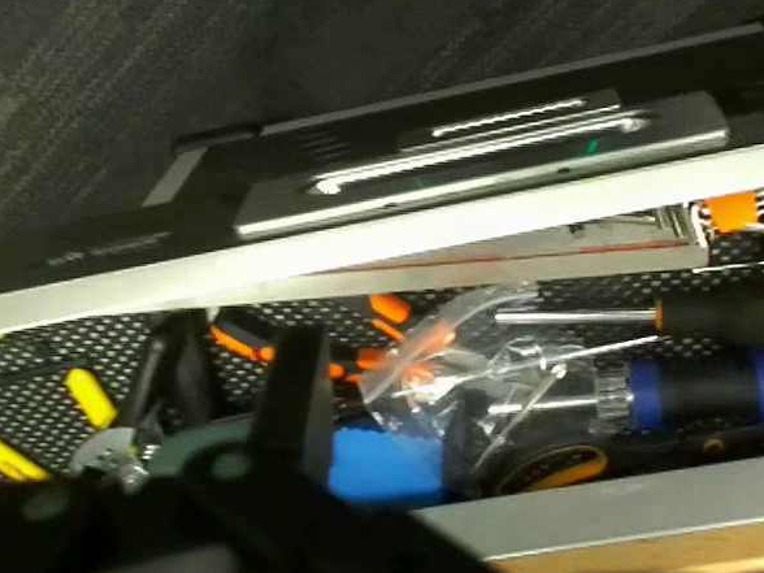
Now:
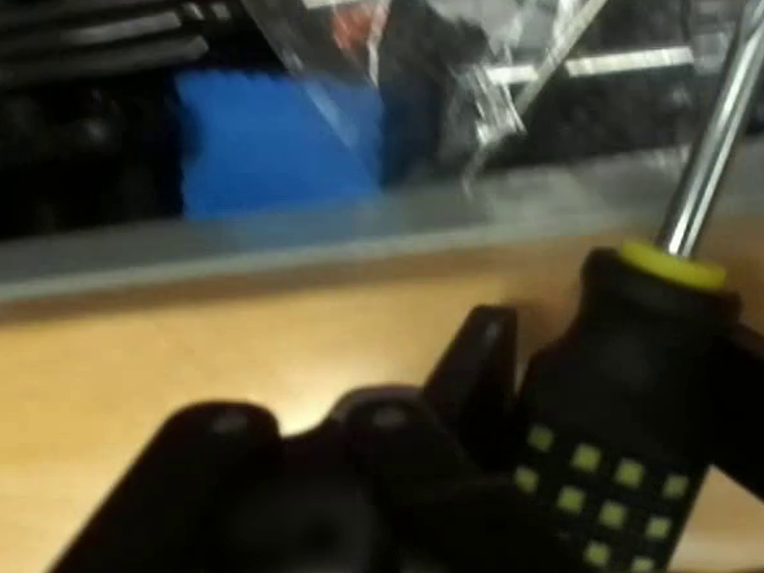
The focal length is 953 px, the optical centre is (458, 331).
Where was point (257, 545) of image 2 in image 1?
on the gripper
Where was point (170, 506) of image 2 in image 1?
on the gripper
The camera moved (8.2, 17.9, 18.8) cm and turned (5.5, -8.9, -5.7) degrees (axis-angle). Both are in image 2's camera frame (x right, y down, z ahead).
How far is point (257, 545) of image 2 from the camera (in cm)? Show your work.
In image 1: it moves with the camera, so can't triangulate
Depth ~ 10.9 cm
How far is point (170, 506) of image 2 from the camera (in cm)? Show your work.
In image 1: it moves with the camera, so can't triangulate
Depth ~ 10.2 cm
